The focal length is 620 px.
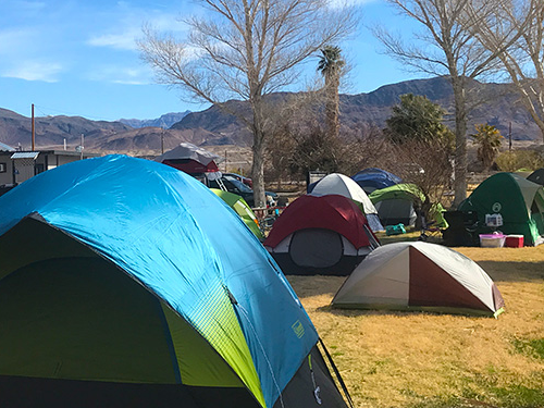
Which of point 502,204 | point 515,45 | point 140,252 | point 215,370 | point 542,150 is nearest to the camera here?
point 140,252

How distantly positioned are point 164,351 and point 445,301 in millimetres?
4689

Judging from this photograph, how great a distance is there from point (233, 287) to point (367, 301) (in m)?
4.79

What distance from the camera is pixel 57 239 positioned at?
192 inches

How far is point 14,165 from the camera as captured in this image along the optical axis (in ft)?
76.0

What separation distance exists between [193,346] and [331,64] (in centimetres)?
4198

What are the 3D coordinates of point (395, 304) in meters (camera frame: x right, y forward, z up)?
(1.65, 8.30, -1.34)

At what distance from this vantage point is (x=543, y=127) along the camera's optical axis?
24.9 metres

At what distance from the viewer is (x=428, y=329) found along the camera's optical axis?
24.5ft

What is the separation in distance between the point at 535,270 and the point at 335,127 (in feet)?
80.1

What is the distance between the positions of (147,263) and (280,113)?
19.4 metres

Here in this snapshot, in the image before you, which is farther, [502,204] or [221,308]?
[502,204]

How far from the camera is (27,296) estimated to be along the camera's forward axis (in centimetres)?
491

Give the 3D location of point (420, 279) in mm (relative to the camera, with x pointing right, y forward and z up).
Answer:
(1975, 8297, -1000)

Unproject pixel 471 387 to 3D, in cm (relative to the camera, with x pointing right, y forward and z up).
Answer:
(179, 558, -165)

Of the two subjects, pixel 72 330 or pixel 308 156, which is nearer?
pixel 72 330

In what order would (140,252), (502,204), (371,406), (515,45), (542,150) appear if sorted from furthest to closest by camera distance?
(542,150) → (515,45) → (502,204) → (371,406) → (140,252)

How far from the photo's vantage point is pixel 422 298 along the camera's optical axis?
8237 mm

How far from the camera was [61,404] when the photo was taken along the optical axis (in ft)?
14.1

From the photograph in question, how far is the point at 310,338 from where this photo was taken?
15.2 ft

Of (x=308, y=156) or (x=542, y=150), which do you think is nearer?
(x=308, y=156)

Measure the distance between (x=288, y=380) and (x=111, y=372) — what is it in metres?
1.45

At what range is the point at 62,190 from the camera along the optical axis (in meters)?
4.03
